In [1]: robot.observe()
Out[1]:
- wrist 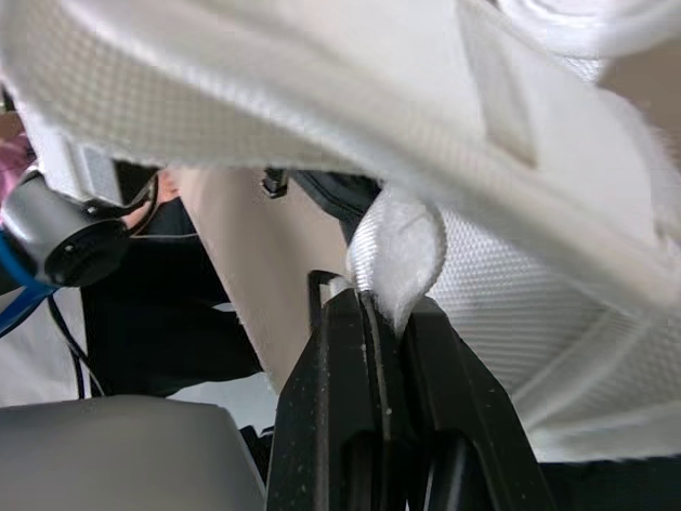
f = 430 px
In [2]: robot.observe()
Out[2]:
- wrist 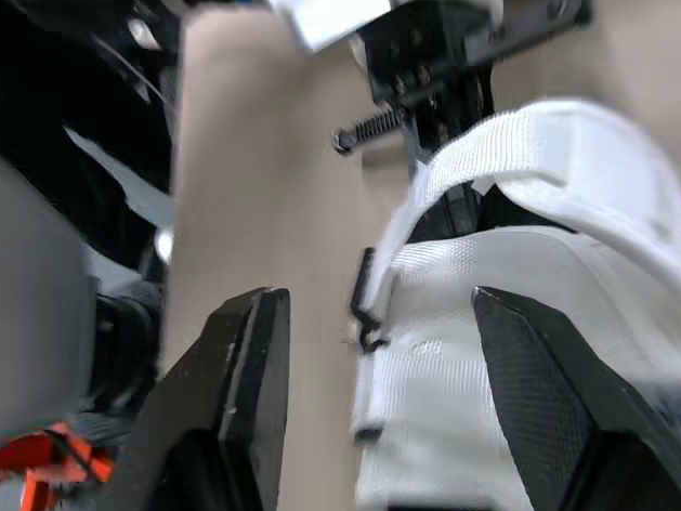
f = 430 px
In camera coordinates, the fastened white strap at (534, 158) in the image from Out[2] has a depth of 104 millimeters.
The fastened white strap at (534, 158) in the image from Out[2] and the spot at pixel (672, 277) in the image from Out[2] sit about 42 millimeters from each other.
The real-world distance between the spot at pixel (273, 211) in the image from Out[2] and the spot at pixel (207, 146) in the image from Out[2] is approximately 74 millimeters.
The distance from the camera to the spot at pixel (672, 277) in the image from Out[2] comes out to 96 millimeters.
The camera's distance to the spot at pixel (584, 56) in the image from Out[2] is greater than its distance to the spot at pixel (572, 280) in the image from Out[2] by 78 millimeters.
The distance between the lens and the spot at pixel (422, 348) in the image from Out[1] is 66 millimeters.
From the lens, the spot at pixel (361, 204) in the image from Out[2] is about 221 millimeters away.
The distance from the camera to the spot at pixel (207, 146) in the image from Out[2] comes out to 271 millimeters.
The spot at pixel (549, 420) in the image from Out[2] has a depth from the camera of 68 millimeters.
